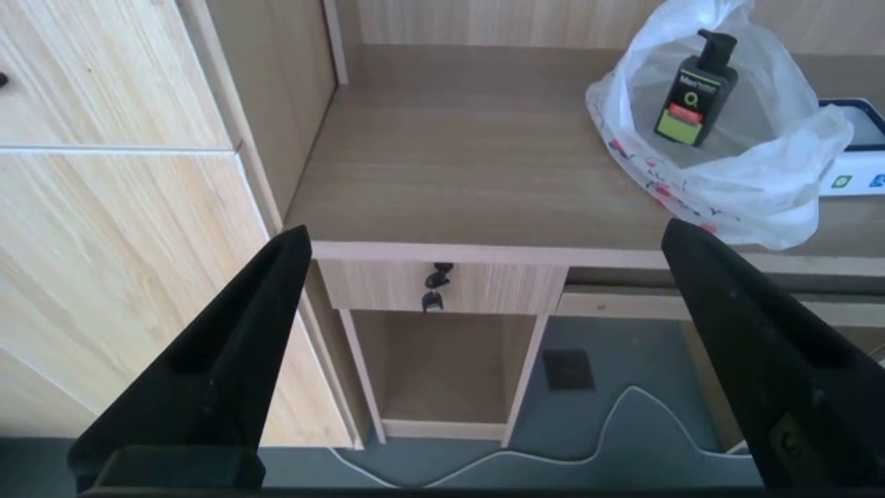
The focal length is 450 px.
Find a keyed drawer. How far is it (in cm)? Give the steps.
Pixel: (515, 289)
Endpoints: (326, 284), (561, 290)
Size in pixels = sqrt((561 - 326)^2 + (290 - 284)^2) = 235 px
Real size: about 28.4 cm
Distance from the camera = focal length * real size / size in pixels = 450 * 28.4 / 235 = 54.4 cm
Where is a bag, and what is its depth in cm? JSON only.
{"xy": [736, 184], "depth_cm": 42.4}
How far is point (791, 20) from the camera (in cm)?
71.2
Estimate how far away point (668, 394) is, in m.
1.079
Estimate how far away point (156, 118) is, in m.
0.369
